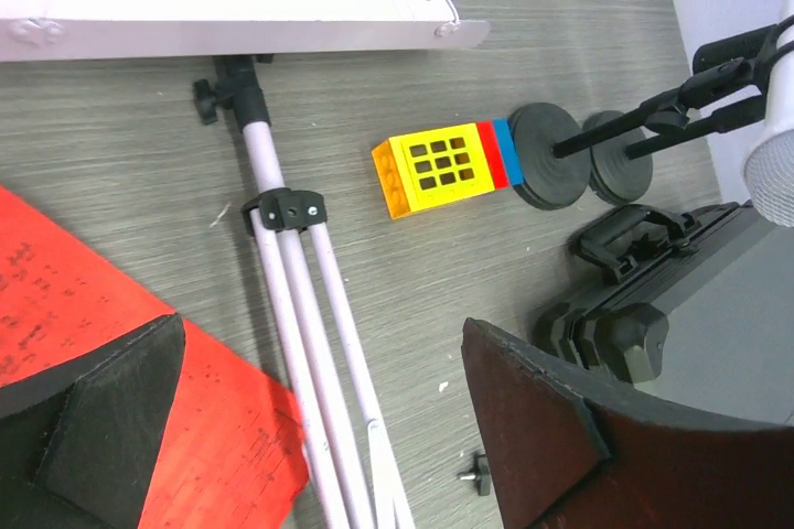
- Given the gripper's current pointing direction, how far ahead of the fingertips is the white microphone @ (769, 170)?
- 0.105 m
- What about the yellow block @ (435, 159), within 0.4 m of the jaw tips? True or false?
- true
- Sideways distance, fingertips to the white microphone @ (769, 170)?
- 0.223 m to the right
